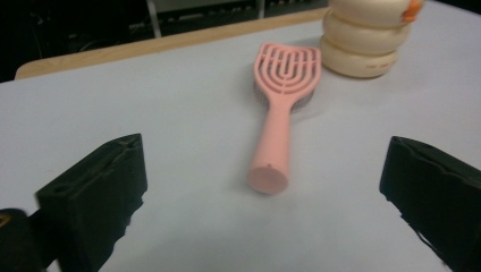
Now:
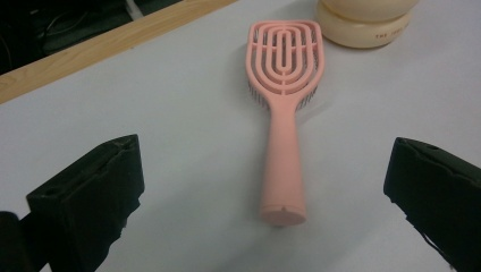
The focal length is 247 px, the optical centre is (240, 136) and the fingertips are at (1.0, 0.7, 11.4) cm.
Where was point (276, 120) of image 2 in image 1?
[273, 111]
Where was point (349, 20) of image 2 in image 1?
[346, 52]
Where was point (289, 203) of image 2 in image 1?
[275, 163]
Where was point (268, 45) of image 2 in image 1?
[274, 58]
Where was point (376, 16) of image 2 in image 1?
[368, 49]
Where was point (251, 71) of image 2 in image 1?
[257, 74]
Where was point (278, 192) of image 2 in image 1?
[266, 154]
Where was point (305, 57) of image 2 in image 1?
[305, 70]
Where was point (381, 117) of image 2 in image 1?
[368, 127]
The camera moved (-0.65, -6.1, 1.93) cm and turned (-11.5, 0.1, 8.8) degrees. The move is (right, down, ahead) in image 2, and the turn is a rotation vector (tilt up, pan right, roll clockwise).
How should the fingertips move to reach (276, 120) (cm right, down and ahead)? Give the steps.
Same point in image 1: (273, 111)
Lens distortion: small
Without the rotation = (273, 111) rotated by (11.5, -0.1, -8.8) degrees = (266, 54)
Disparity in y = 54 - 120 = -66 px
Pixels from centre = 54 - 136 = -82 px
Depth = (focal length * move down - pixels from centre * move ahead) / disparity = (247 * (-6.1) - (-82) * 1.93) / (-66) = (-1506.7 - (-158.26)) / (-66) = -1348.44 / (-66) = 20.4 cm
Right of the camera = (x - centre x) * depth / focal length = (276 - 240) * 20.4 / 247 = 3.0 cm
Down from the camera = (y - centre y) * depth / focal length = (120 - 136) * 20.4 / 247 = -1.3 cm
From the fingertips = (right, down, depth) - fingertips = (3.0, -1.3, 20.4) - (1.0, 0.7, 11.4) = (2.0, -2.0, 9.0) cm
Between the fingers? no
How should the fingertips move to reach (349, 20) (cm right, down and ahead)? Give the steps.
Same point in image 1: (346, 52)
Lens distortion: small
Without the rotation = (346, 52) rotated by (11.5, -0.1, -8.8) degrees = (337, -26)
Disparity in y = -26 - 20 = -46 px
Pixels from centre = -26 - 136 = -162 px
Depth = (focal length * move down - pixels from centre * move ahead) / disparity = (247 * (-6.1) - (-162) * 1.93) / (-46) = (-1506.7 - (-312.66)) / (-46) = -1194.04 / (-46) = 26.0 cm
Right of the camera ≈ 11.7 cm
Down from the camera ≈ -12.3 cm
From the fingertips = (right, down, depth) - fingertips = (11.7, -12.3, 26.0) - (1.0, 0.7, 11.4) = (10.7, -13.0, 14.6) cm
Between the fingers? no
